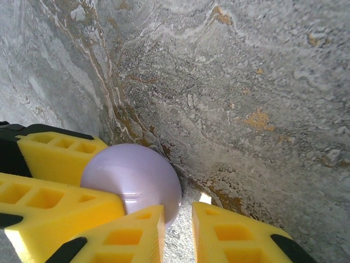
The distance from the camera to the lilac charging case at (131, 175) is 9 centimeters.
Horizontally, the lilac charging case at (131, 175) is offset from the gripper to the left.
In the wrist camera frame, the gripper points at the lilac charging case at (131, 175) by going up.
